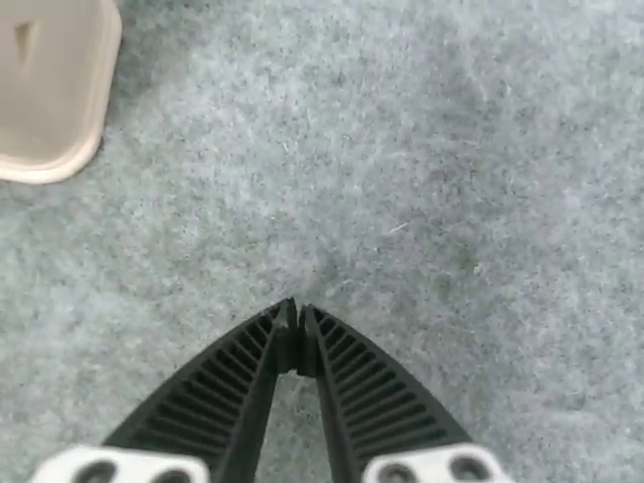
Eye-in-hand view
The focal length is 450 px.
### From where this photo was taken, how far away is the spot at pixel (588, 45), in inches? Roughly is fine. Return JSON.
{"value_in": 7}

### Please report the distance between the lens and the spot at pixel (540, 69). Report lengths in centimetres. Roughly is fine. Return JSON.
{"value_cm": 18}

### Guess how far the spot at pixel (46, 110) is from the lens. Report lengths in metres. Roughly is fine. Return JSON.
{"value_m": 0.13}

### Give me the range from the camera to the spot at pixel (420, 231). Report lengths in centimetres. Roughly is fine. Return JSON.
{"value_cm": 16}

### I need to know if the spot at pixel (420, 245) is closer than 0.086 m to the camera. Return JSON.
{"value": false}

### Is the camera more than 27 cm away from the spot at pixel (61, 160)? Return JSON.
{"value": false}

